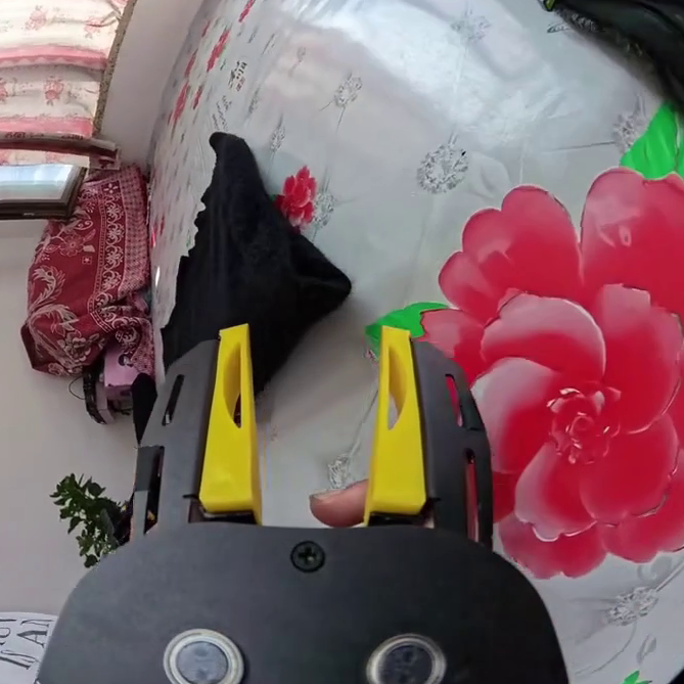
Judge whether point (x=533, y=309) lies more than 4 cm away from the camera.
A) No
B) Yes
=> B) Yes
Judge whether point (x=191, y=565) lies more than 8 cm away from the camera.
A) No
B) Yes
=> A) No
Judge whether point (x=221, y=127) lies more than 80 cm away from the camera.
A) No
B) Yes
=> A) No
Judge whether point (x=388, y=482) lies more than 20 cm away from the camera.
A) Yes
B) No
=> B) No
